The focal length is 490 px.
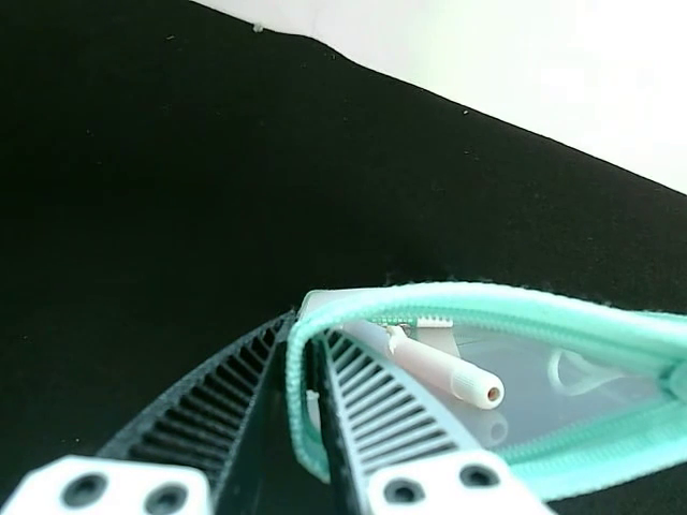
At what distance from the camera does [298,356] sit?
126 mm

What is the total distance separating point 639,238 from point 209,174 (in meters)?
0.286

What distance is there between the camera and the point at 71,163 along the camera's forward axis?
10.63 inches

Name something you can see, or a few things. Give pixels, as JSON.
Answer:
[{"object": "white pen", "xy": [446, 370]}]

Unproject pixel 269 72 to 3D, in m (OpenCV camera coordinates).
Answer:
(-0.039, -0.113, 0.308)

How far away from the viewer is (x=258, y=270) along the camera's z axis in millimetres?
275

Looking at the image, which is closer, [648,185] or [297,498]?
[297,498]

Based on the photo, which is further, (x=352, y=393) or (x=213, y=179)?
(x=213, y=179)

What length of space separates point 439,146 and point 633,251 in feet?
0.490

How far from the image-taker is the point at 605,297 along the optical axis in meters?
0.316

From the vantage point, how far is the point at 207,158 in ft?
0.937

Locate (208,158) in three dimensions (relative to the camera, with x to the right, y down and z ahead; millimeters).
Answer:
(-72, -55, 286)

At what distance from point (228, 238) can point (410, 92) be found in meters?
0.155

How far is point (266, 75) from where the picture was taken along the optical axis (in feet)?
1.007

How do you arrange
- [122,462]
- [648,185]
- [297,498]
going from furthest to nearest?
[648,185] → [297,498] → [122,462]

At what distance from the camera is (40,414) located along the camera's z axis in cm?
23.8

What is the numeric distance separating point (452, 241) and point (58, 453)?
0.789 feet

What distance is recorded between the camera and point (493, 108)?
0.330 metres
